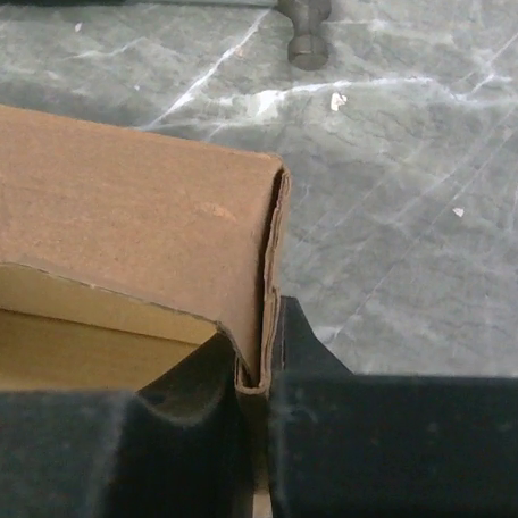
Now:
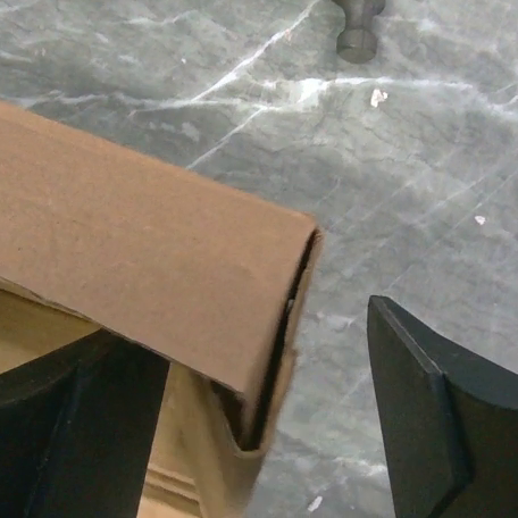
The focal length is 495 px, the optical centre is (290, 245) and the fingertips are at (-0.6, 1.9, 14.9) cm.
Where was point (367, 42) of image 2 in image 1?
[317, 46]
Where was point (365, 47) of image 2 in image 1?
[315, 51]
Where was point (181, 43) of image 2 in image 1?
[132, 71]
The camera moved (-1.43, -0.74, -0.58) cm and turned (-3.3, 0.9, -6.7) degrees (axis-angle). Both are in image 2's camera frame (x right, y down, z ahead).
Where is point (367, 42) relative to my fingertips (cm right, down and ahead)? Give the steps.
Same point in image 1: (317, 46)
Lens distortion: small
Corrected for the turn = (317, 46) rotated by (3.3, -0.9, 6.7) degrees = (335, 17)
Shift in x = 335 - 367 = -32 px
Pixels from centre = 335 - 290 = 45 px
Depth = (focal length · move right - pixels from centre · move ahead) / shift = (495 · (-1.43) - 45 · (-0.58)) / (-32) = (-707.85 - (-26.1)) / (-32) = -681.75 / (-32) = 21.3 cm
Right of the camera = (x - centre x) · depth / focal length = (367 - 290) · 21.3 / 495 = 3.3 cm
Down from the camera = (y - centre y) · depth / focal length = (42 - 245) · 21.3 / 495 = -8.7 cm
From the fingertips = (right, down, depth) - fingertips = (3.3, -8.7, 21.3) - (-0.6, 1.9, 14.9) = (3.9, -10.6, 6.4) cm
If I closed now, would that point be between the fingertips? no
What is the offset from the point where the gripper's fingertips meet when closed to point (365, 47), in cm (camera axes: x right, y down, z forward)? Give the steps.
Same point in image 1: (315, 51)
Lens distortion: small
Corrected for the turn = (315, 51) rotated by (3.3, -0.9, 6.7) degrees = (332, 22)
Shift in x = 332 - 365 = -33 px
Pixels from centre = 332 - 290 = 42 px
Depth = (focal length · move right - pixels from centre · move ahead) / shift = (495 · (-1.43) - 42 · (-0.58)) / (-33) = (-707.85 - (-24.36)) / (-33) = -683.49 / (-33) = 20.7 cm
Right of the camera = (x - centre x) · depth / focal length = (365 - 290) · 20.7 / 495 = 3.1 cm
Down from the camera = (y - centre y) · depth / focal length = (47 - 245) · 20.7 / 495 = -8.3 cm
From the fingertips = (right, down, depth) - fingertips = (3.1, -8.3, 20.7) - (-0.6, 1.9, 14.9) = (3.7, -10.2, 5.8) cm
If I closed now, would that point be between the fingertips? no
